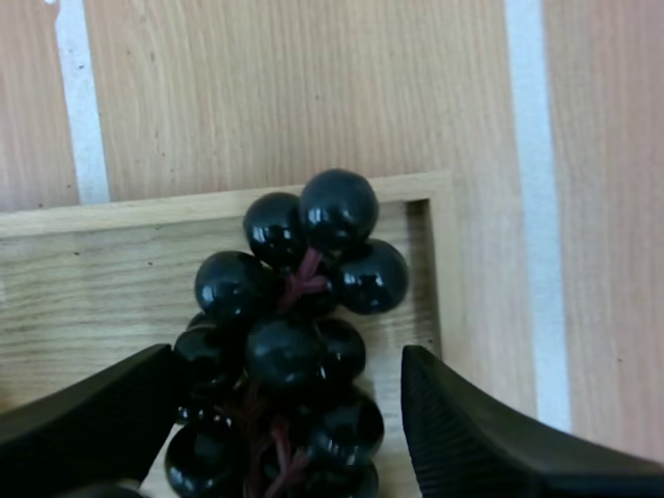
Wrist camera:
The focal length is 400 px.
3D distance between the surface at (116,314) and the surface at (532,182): 16 centimeters
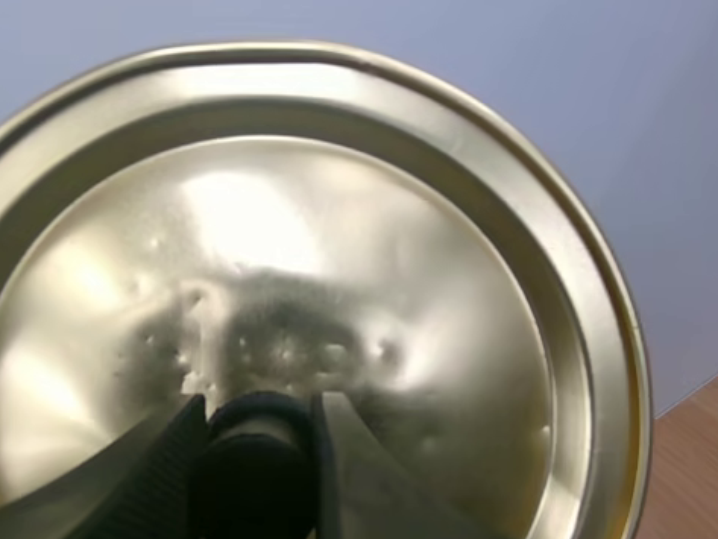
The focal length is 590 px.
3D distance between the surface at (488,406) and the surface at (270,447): 7 centimeters
